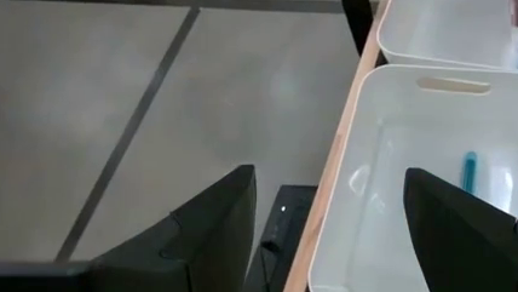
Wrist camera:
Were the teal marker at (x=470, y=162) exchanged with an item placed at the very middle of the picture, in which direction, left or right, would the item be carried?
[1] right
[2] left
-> 1
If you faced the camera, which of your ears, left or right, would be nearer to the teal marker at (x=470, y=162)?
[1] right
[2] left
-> 2
